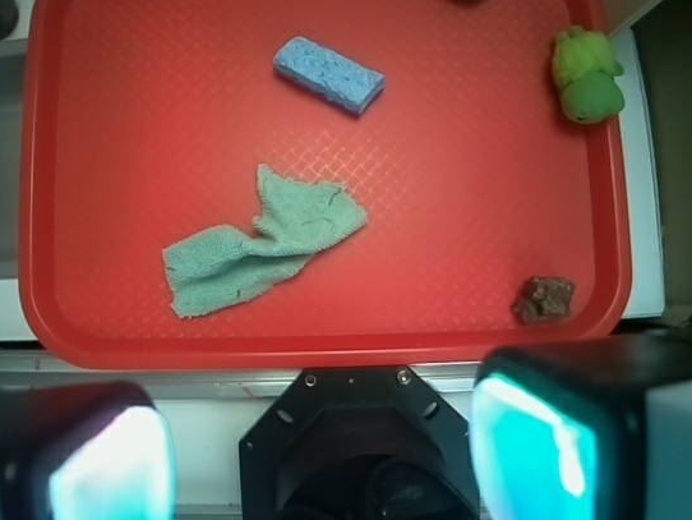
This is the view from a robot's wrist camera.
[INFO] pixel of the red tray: (x=45, y=203)
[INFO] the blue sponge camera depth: 10.9 in.
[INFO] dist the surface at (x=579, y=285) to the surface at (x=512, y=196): 3.0 in.
